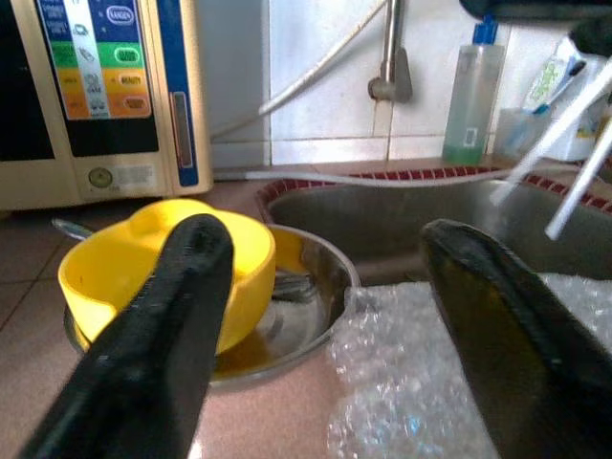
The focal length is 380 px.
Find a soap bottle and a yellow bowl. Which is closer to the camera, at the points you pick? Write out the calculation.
Soap bottle: pixel (481, 57), depth ≈ 54.6 cm
Yellow bowl: pixel (107, 268), depth ≈ 21.9 cm
Depths: 21.9 < 54.6
Closer to the camera: yellow bowl
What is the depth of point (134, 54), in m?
0.319
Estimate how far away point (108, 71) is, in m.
0.316
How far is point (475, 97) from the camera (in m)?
0.561
